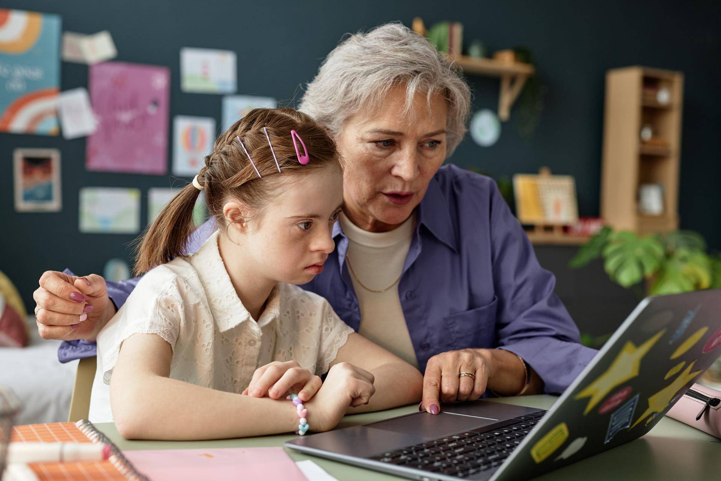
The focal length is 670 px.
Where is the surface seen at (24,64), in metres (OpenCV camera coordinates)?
(-1.60, -0.83, 3.21)

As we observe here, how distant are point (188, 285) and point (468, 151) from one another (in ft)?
11.7

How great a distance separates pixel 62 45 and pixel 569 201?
3222mm

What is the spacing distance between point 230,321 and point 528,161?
386cm

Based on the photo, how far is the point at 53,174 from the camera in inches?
129

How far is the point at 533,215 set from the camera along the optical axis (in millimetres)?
4398

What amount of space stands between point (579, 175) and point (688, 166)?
3.59 ft

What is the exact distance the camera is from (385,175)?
1.38 metres

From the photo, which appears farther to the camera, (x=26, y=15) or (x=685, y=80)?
(x=685, y=80)

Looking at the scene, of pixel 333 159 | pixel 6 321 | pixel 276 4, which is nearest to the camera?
pixel 333 159

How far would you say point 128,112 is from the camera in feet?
11.2

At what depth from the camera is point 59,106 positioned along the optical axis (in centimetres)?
328

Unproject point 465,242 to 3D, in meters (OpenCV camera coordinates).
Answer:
(0.24, 0.01, 1.51)

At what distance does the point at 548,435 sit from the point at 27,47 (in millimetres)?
3311

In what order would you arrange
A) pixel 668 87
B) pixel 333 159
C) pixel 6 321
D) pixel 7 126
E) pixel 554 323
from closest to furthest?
1. pixel 333 159
2. pixel 554 323
3. pixel 6 321
4. pixel 7 126
5. pixel 668 87

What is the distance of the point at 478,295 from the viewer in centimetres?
148

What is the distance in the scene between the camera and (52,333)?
3.45 ft

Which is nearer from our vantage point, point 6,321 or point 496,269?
point 496,269

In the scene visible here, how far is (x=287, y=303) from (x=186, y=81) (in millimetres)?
2625

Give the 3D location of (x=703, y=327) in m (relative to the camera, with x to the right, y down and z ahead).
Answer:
(0.35, 0.09, 0.69)

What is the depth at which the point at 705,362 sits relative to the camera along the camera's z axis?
32.1 inches

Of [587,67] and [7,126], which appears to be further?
[587,67]

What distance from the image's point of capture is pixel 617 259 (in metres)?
3.57
